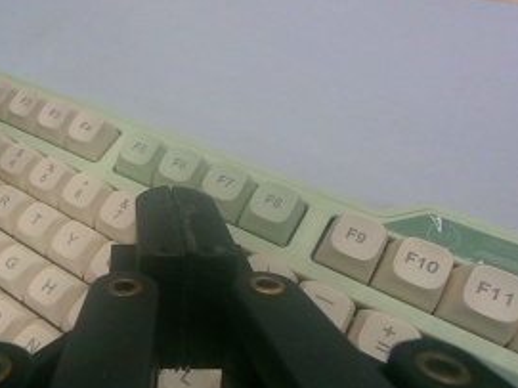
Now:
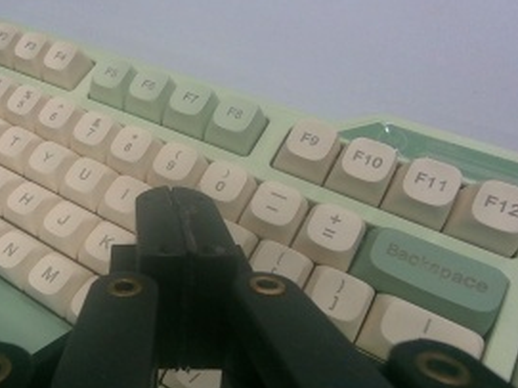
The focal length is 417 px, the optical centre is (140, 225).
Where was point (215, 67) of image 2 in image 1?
[241, 132]
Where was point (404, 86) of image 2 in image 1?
[442, 160]
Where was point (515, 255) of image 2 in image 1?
out of view
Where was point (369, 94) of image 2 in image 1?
[406, 167]
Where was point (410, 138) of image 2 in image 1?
[464, 234]
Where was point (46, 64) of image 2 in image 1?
[71, 134]
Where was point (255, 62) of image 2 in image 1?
[283, 127]
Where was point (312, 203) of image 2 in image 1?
[359, 306]
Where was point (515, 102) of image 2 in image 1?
out of view
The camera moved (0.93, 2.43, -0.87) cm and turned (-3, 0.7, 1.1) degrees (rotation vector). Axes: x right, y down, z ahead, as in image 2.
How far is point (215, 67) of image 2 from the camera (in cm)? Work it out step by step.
In image 1: (241, 132)
Lens distortion: small
Without the rotation = (241, 132) rotated by (3, -0.7, -1.1) degrees = (235, 107)
Parallax in y = 107 − 67 = 40 px
Pixels from centre = 107 − 225 = -118 px
Depth = (focal length × move down − pixels from centre × move ahead) ÷ parallax = (417 × 2.43 − (-118) × (-0.87)) ÷ 40 = (1013.31 − 102.66) ÷ 40 = 910.65 ÷ 40 = 22.8 cm
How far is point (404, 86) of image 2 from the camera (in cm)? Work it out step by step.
In image 1: (442, 160)
Lens distortion: small
Without the rotation = (442, 160) rotated by (3, -0.7, -1.1) degrees = (436, 132)
Parallax in y = 132 − 86 = 46 px
Pixels from centre = 132 − 225 = -93 px
Depth = (focal length × move down − pixels from centre × move ahead) ÷ parallax = (417 × 2.43 − (-93) × (-0.87)) ÷ 46 = (1013.31 − 80.91) ÷ 46 = 932.4 ÷ 46 = 20.3 cm
